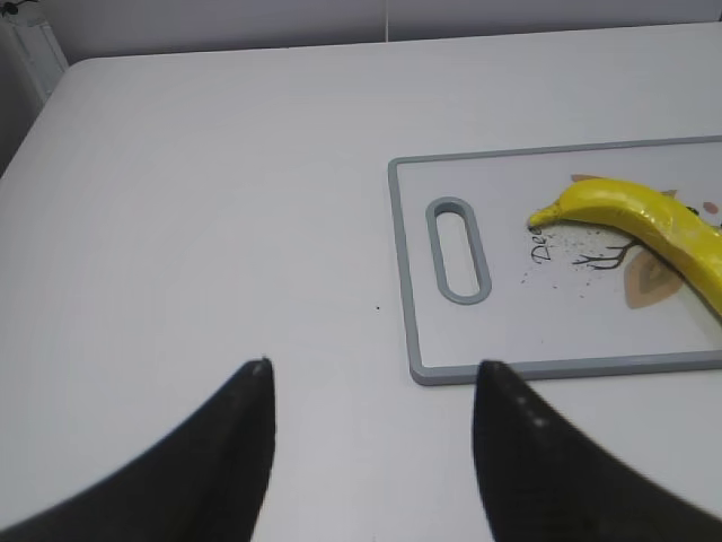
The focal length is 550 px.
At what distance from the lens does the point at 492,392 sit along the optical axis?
0.103 metres

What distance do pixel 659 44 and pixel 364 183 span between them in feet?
1.247

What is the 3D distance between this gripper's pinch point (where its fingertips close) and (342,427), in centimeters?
24.7

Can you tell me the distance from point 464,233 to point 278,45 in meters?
0.376

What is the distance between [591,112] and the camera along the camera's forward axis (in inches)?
21.42

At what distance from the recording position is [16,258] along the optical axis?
46.9cm

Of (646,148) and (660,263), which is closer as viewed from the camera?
(660,263)

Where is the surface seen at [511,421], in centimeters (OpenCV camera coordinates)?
(2.4, 2.8, 9.2)

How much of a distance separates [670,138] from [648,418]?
27.9 cm

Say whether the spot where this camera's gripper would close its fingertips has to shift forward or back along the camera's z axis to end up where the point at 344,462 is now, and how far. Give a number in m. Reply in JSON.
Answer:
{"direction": "forward", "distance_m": 0.219}

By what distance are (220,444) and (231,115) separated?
0.541 meters

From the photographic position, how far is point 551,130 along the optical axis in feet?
1.744

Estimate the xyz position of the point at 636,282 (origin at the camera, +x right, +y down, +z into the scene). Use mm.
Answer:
(198, 20, 406)

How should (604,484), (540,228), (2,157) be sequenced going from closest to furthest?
(604,484) < (540,228) < (2,157)

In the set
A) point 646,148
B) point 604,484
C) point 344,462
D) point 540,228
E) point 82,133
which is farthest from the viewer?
point 82,133

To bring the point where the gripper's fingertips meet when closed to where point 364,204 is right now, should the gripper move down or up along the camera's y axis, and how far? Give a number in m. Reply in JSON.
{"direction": "up", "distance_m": 0.076}

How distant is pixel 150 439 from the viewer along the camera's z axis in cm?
35.7

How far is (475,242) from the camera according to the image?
44.0cm

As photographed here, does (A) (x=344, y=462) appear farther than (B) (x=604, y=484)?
Yes

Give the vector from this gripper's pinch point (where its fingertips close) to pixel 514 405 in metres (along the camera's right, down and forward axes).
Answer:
(0.024, -0.007, -0.025)

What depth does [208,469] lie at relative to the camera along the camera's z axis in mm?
77

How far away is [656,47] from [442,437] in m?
0.508

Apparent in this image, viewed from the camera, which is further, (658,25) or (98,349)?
(658,25)

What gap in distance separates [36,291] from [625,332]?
443 millimetres

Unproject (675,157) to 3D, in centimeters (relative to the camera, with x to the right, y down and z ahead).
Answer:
(27.4, -8.6, 49.2)

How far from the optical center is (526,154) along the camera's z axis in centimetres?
50.8

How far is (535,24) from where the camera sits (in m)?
0.664
